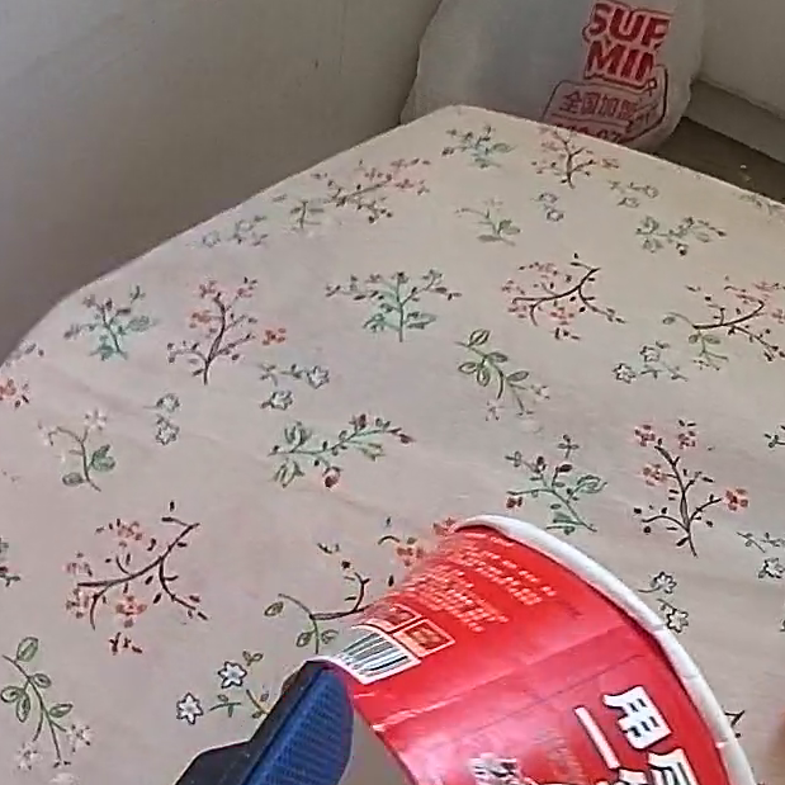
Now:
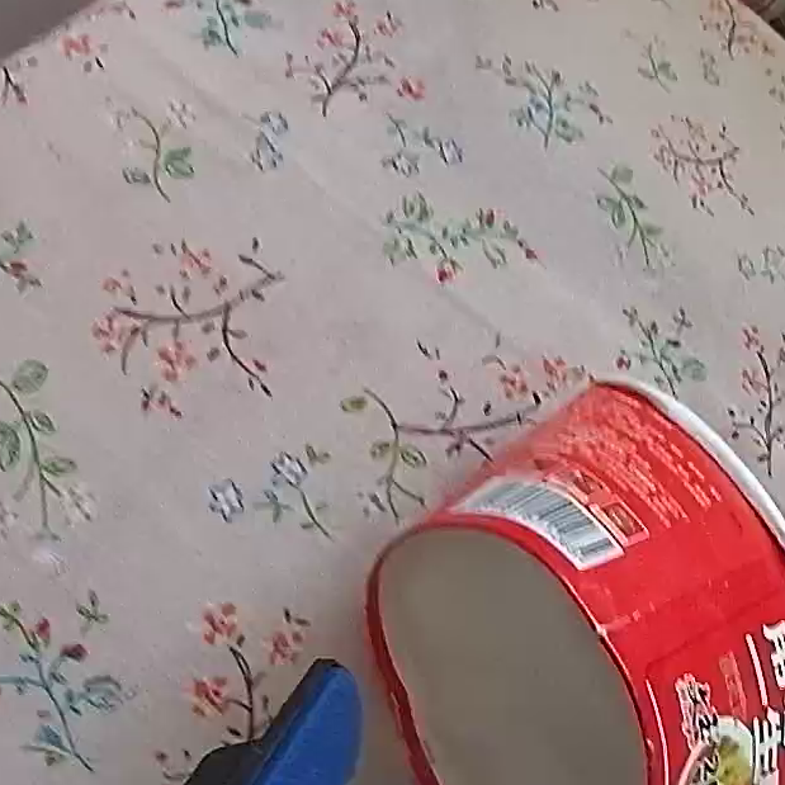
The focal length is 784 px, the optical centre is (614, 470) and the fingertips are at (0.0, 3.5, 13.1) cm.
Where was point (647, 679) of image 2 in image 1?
[433, 764]
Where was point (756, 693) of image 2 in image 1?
[597, 757]
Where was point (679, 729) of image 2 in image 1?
out of view
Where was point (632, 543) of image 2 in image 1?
[431, 653]
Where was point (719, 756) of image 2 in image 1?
out of view
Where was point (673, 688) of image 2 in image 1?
[467, 767]
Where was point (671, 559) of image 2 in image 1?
[478, 657]
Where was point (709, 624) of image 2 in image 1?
[523, 705]
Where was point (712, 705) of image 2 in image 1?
[525, 776]
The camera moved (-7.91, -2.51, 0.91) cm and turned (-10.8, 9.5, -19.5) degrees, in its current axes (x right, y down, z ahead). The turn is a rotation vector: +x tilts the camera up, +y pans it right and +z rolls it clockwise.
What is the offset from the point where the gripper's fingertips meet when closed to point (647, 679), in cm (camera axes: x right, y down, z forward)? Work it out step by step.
Same point in image 1: (433, 764)
Lens distortion: large, but it mostly cancels out here
With the camera's turn undone = (433, 764) rotated by (10.8, -9.5, 19.5) degrees = (236, 521)
Parallax in x = 236 - 647 = -411 px
Pixels from centre = 236 - 614 = -378 px
Depth = (focal length · move right - pixels from centre · move ahead) / parallax = (784 · (-7.91) - (-378) · 0.91) / (-411) = (-6201.44 - (-343.98)) / (-411) = -5857.46 / (-411) = 14.3 cm
Right of the camera = (x - centre x) · depth / focal length = (647 - 614) · 14.3 / 784 = 0.6 cm
Down from the camera = (y - centre y) · depth / focal length = (679 - 470) · 14.3 / 784 = 3.8 cm
From the fingertips = (right, down, depth) - fingertips = (0.6, 3.8, 14.3) - (0.0, 3.5, 13.1) = (0.6, 0.3, 1.2) cm
Between the fingers? maybe
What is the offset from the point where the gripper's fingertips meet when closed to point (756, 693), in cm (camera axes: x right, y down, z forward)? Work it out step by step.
Same point in image 1: (597, 757)
Lens distortion: small
With the camera's turn undone = (597, 757) rotated by (10.8, -9.5, 19.5) degrees = (402, 563)
Parallax in x = 402 - 756 = -354 px
Pixels from centre = 402 - 614 = -212 px
Depth = (focal length · move right - pixels from centre · move ahead) / parallax = (784 · (-7.91) - (-212) · 0.91) / (-354) = (-6201.44 - (-192.92)) / (-354) = -6008.52 / (-354) = 17.0 cm
Right of the camera ≈ 3.2 cm
Down from the camera ≈ 5.0 cm
From the fingertips = (right, down, depth) - fingertips = (3.2, 5.0, 17.0) - (0.0, 3.5, 13.1) = (3.2, 1.5, 3.9) cm
Between the fingers? no
